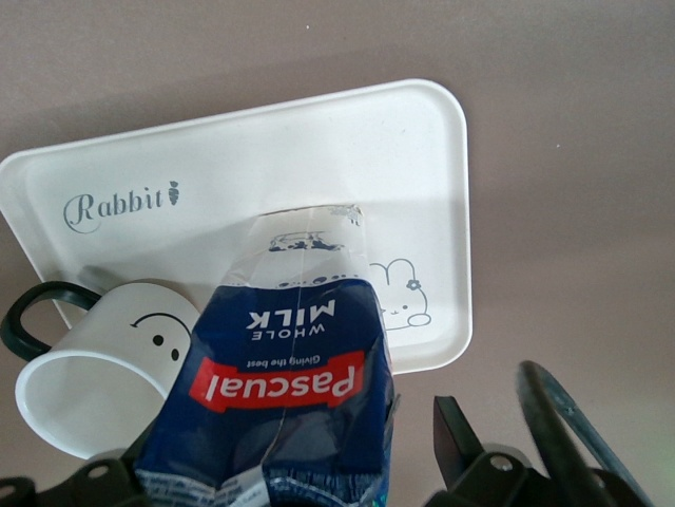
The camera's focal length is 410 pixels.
Give a pixel on the cream rectangular tray, and its distance along the optical axis in centimetres. Don't guess: give "not visible" if it isn't shown.

(422,136), 26 cm

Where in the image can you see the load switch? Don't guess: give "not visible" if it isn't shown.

not visible

